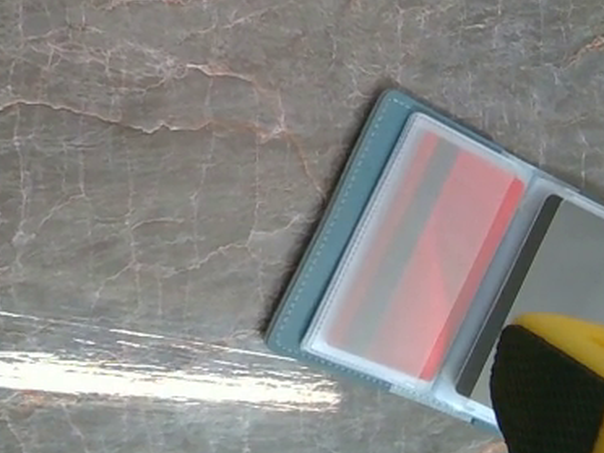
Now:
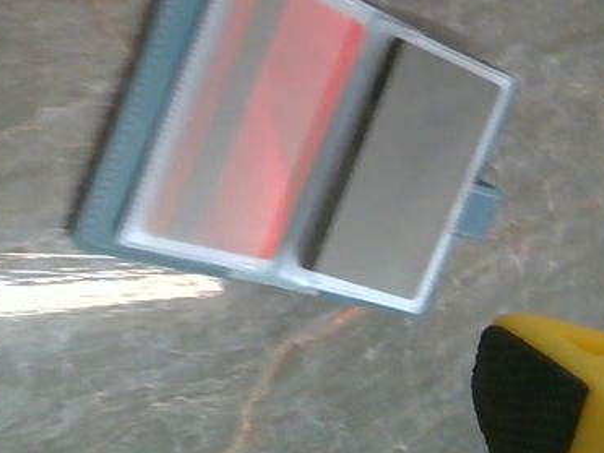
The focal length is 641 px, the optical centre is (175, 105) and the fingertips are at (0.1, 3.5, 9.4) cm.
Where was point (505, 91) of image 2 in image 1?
out of view
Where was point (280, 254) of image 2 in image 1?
[437, 377]
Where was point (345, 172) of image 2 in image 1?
[502, 310]
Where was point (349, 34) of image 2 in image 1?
[510, 189]
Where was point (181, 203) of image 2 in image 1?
[356, 321]
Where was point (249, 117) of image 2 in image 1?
[418, 253]
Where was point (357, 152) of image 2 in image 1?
[516, 294]
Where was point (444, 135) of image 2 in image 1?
[601, 282]
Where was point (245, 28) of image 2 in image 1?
[420, 179]
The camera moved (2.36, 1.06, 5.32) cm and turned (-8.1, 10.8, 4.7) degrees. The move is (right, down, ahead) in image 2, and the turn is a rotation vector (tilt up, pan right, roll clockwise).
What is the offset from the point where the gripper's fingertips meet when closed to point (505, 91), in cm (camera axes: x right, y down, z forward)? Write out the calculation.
Same point in image 1: out of view, so can't triangulate
Depth: about 23.3 cm
Right of the camera = (x - centre x) * depth / focal length = (505 - 175) * 23.3 / 641 = 12.0 cm
Down from the camera = (y - centre y) * depth / focal length = (91 - 105) * 23.3 / 641 = -0.5 cm
From the fingertips = (right, down, depth) - fingertips = (12.0, -0.5, 23.3) - (0.1, 3.5, 9.4) = (11.9, -4.0, 13.9) cm
If I closed now, would that point be between the fingertips? no
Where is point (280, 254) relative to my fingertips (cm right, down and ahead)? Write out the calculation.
Same point in image 1: (437, 377)
Lens distortion: small, but the point shifts too little to triangulate reliably
Depth: about 21.7 cm
Right of the camera = (x - centre x) * depth / focal length = (280 - 175) * 21.7 / 641 = 3.6 cm
Down from the camera = (y - centre y) * depth / focal length = (254 - 105) * 21.7 / 641 = 5.0 cm
From the fingertips = (right, down, depth) - fingertips = (3.6, 5.0, 21.7) - (0.1, 3.5, 9.4) = (3.5, 1.5, 12.3) cm
If I closed now, would that point be between the fingertips? no
